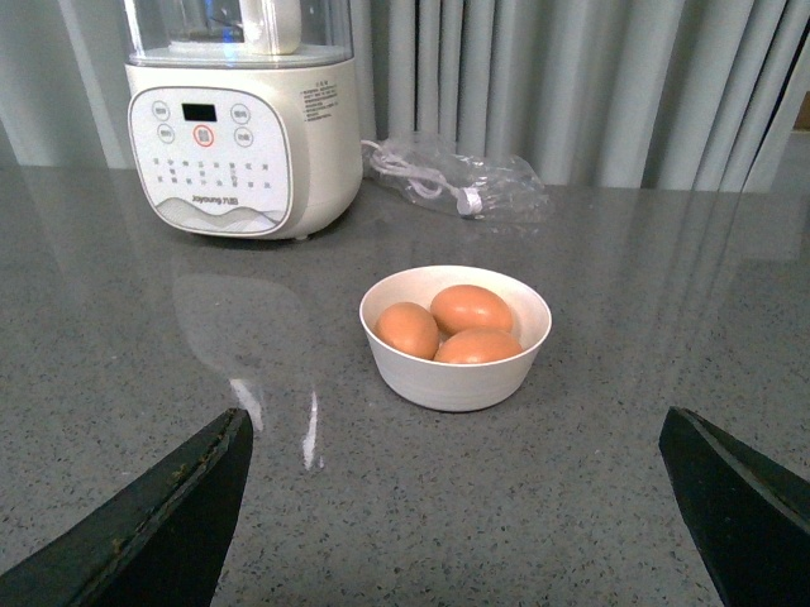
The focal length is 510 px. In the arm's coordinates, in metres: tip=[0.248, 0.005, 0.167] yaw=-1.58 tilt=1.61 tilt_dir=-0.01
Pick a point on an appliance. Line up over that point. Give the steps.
Appliance: pixel (236, 153)
Spot straight below the gripper: below the image
Gap right in the image ≈ -0.160 m
Gap up in the image ≈ 0.373 m
Image right, in the arm's axes = (cos(yaw), sin(yaw)) = (cos(-1.58), sin(-1.58)) = (-0.009, -1.000)
Image up, in the arm's axes = (-sin(yaw), cos(yaw)) = (1.000, -0.009)
Move = gap right × image right + gap up × image up = -0.160 × (-0.009, -1.000) + 0.373 × (1.000, -0.009) = (0.374, 0.157) m
New position = tip + move = (0.248, 0.005) + (0.374, 0.157) = (0.622, 0.162) m
Distance to move = √(0.374² + 0.157²) = 0.406 m
Lined up before the move (within 0.02 m)? 0.406 ≥ 0.02, so no
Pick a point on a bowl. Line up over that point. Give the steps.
Bowl: pixel (457, 373)
Spot straight below the gripper: below the image
Gap right in the image ≈ 0.017 m
Gap up in the image ≈ 0.146 m
Image right, in the arm's axes = (cos(yaw), sin(yaw)) = (cos(-1.58), sin(-1.58)) = (-0.009, -1.000)
Image up, in the arm's axes = (-sin(yaw), cos(yaw)) = (1.000, -0.009)
Move = gap right × image right + gap up × image up = 0.017 × (-0.009, -1.000) + 0.146 × (1.000, -0.009) = (0.146, -0.018) m
New position = tip + move = (0.248, 0.005) + (0.146, -0.018) = (0.394, -0.013) m
Distance to move = √(0.146² + (-0.018)²) = 0.147 m
Lined up before the move (within 0.02 m)? 0.147 ≥ 0.02, so no
